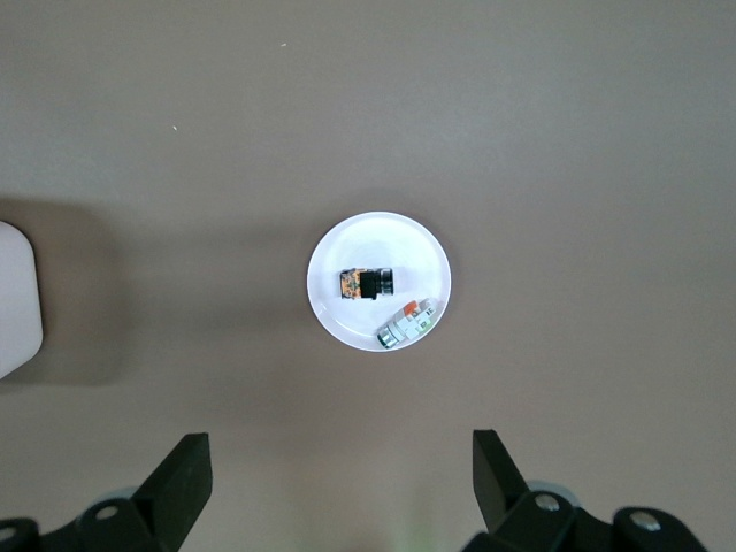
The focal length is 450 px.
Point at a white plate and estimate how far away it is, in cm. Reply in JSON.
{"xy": [372, 240], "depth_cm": 57.2}
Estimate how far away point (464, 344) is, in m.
0.608
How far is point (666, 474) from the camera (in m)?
0.651
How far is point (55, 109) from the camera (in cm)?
54.4
